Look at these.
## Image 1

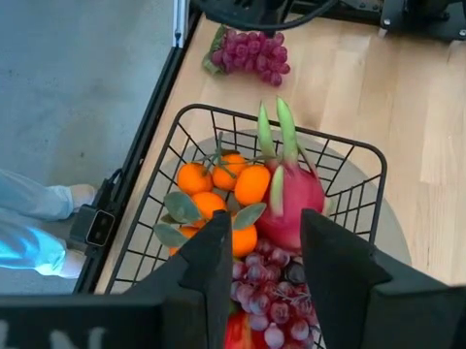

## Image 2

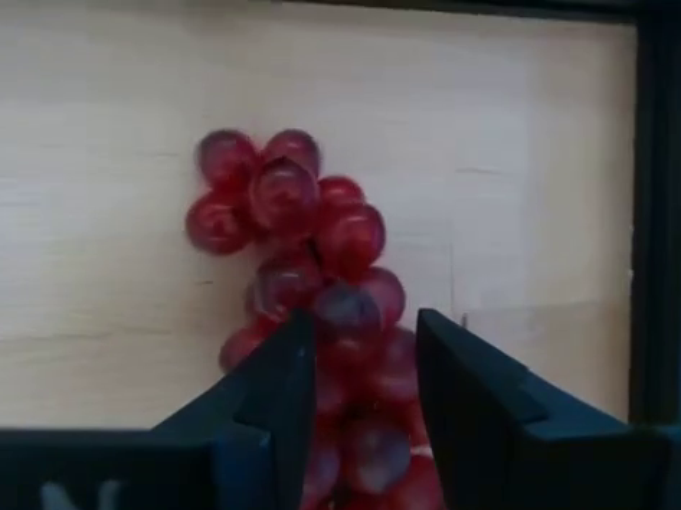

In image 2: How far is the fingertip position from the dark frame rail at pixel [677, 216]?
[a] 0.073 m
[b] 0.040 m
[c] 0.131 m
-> [c] 0.131 m
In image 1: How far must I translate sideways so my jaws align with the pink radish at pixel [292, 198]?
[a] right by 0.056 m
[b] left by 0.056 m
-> [a] right by 0.056 m
